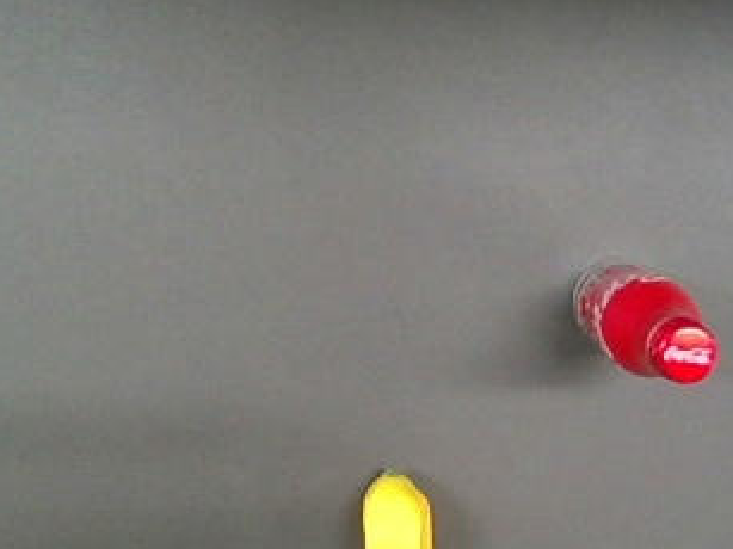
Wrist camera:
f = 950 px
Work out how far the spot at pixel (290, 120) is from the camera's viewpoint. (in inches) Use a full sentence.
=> Measured from the camera, the spot at pixel (290, 120) is 23.1 in away.
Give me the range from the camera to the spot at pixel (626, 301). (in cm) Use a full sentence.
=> From the lens, the spot at pixel (626, 301) is about 47.0 cm away.
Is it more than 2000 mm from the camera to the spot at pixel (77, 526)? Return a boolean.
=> false
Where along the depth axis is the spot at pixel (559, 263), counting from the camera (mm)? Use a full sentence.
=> In this image, the depth of the spot at pixel (559, 263) is roughly 582 mm.
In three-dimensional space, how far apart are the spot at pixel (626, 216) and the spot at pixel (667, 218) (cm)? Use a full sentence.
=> The distance from the spot at pixel (626, 216) to the spot at pixel (667, 218) is 2.6 cm.
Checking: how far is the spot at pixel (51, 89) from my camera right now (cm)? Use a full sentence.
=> Relative to the camera, the spot at pixel (51, 89) sits at a depth of 59.6 cm.
